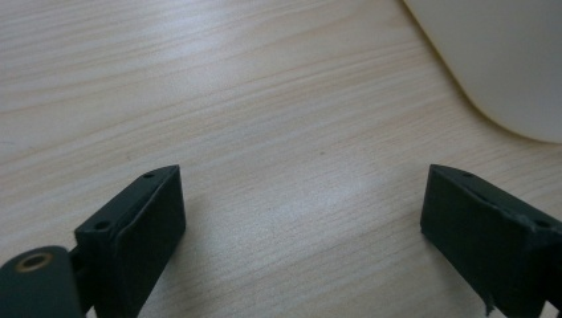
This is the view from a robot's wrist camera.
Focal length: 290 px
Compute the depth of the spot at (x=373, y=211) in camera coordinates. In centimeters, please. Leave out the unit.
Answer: 10.5
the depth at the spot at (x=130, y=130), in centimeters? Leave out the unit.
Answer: 12.1
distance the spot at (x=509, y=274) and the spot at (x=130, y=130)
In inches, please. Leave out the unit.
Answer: 5.2
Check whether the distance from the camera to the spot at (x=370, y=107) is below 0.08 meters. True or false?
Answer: false
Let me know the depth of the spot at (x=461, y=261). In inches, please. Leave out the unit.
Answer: 3.0
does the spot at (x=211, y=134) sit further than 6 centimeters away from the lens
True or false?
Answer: true
